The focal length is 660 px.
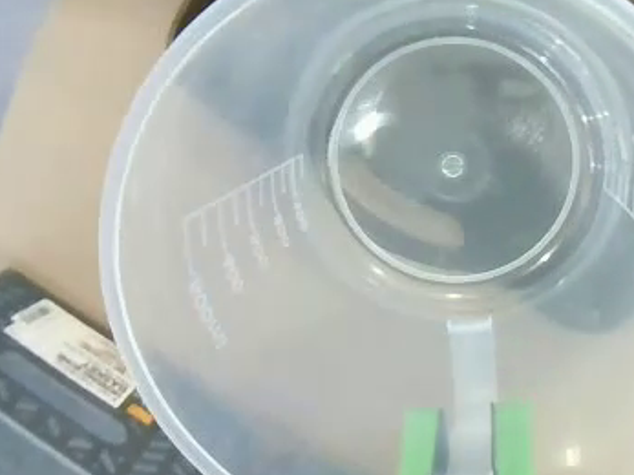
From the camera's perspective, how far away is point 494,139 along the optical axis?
0.168m

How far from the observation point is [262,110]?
0.429ft

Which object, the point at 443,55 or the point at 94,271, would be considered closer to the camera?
the point at 443,55

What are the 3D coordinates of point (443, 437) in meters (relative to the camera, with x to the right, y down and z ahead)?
(0.023, 0.038, 0.120)

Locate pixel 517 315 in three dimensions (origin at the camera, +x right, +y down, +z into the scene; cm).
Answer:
(5.1, 2.0, 16.3)

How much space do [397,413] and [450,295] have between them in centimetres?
5.5

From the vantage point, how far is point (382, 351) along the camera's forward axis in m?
0.154

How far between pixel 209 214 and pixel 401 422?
0.185 feet

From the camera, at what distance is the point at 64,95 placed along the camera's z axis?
0.376 meters

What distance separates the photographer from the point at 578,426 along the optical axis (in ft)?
0.362

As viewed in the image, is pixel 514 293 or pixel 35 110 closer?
pixel 514 293

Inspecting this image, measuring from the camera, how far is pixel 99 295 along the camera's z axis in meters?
0.407

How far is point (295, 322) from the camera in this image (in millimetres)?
143

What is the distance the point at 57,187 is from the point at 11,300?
0.245 ft

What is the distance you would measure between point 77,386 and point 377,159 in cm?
24.9

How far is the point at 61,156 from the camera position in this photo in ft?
1.269

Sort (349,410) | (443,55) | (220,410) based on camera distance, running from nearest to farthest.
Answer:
1. (220,410)
2. (349,410)
3. (443,55)

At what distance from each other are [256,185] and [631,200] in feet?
0.266

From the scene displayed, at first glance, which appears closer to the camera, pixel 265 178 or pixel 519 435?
pixel 519 435

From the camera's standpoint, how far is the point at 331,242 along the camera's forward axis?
172 mm

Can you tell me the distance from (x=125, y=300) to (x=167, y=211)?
18 mm

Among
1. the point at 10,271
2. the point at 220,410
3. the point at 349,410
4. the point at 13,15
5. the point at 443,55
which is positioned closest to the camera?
the point at 220,410

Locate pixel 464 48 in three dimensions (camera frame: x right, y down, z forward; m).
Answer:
(0.036, -0.047, 0.157)
